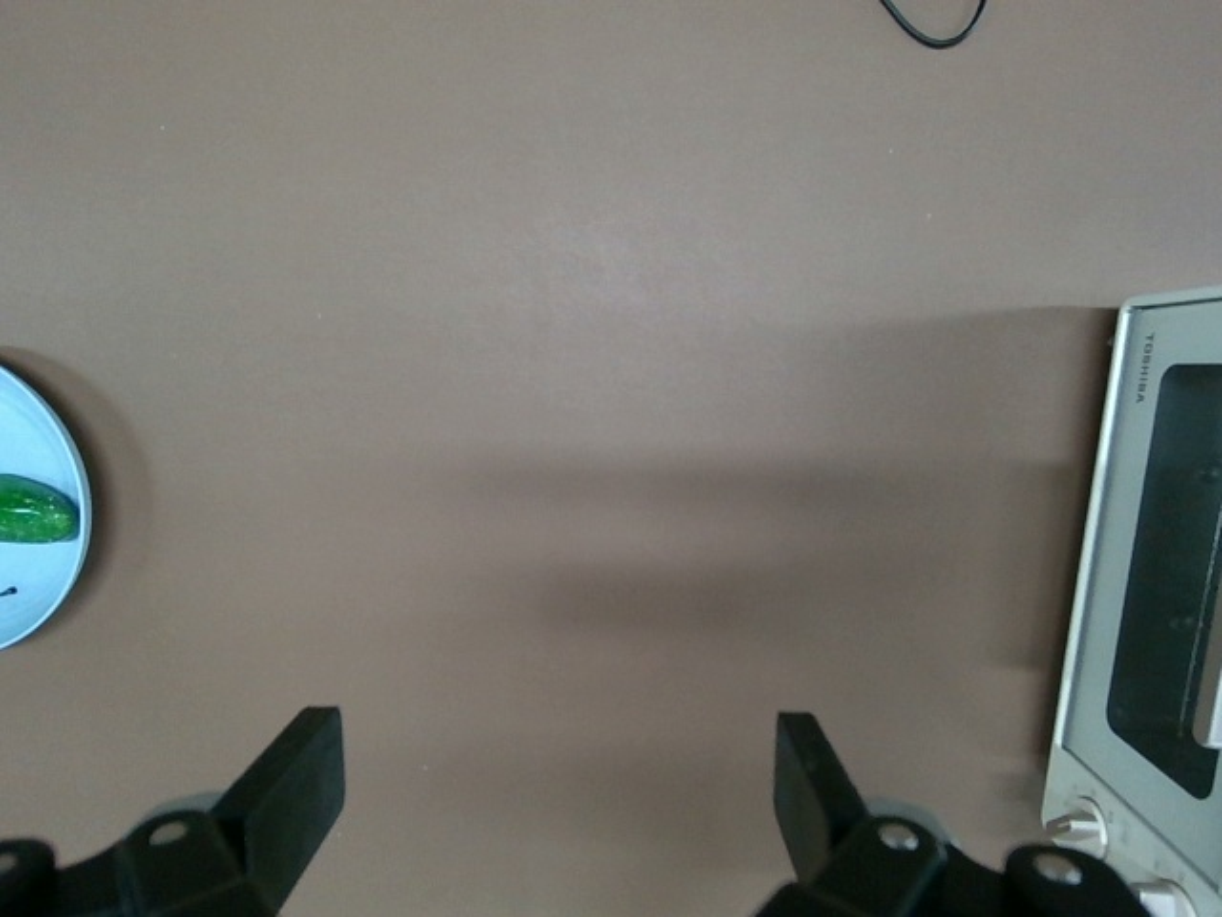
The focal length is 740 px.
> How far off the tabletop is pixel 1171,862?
It's 14.2cm up.
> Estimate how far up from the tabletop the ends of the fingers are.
The drop is 36.5cm.
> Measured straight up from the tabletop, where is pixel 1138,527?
Its height is 6.8cm.
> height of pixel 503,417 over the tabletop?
Its height is 0.0cm.
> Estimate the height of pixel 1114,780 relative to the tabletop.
Its height is 8.8cm.
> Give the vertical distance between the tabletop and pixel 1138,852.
Its height is 11.8cm.
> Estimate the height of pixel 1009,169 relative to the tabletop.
It's 0.0cm up.
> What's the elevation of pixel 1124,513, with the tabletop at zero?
Its height is 5.5cm.
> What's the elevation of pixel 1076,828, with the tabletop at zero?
It's 8.1cm up.
